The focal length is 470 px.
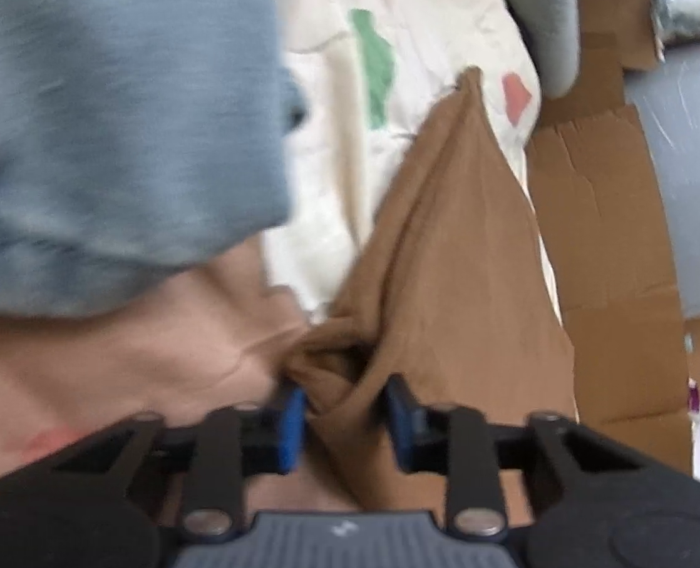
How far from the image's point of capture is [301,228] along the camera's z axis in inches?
6.29

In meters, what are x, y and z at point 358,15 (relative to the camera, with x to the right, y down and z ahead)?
(0.005, -0.144, 0.217)

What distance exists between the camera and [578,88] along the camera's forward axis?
613mm

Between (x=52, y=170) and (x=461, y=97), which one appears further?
(x=461, y=97)

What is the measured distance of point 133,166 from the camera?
0.228ft

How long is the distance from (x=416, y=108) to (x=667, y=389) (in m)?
0.654

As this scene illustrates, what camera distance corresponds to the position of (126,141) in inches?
2.64

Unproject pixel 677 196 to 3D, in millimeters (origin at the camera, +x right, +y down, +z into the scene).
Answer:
(530, -138, 595)

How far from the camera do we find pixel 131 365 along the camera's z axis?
0.098 metres

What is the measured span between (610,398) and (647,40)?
0.580 metres

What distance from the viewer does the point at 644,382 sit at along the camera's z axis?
62.9 centimetres

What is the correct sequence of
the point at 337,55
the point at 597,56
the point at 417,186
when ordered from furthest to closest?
the point at 597,56
the point at 417,186
the point at 337,55

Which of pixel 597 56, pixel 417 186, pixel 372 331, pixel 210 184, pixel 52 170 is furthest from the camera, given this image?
pixel 597 56

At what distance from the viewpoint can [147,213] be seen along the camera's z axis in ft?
0.242

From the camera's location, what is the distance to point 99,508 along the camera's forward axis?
0.055 meters

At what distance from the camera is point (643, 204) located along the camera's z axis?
1.983ft

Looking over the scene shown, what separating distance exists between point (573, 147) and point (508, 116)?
29.7 cm

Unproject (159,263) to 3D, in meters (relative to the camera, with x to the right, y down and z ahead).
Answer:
(-0.035, -0.004, 0.080)

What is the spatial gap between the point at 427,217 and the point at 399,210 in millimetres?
15

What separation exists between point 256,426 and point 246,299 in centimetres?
5.1

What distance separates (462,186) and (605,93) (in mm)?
515

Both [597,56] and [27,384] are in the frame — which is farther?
[597,56]

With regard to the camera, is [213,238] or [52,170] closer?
[52,170]
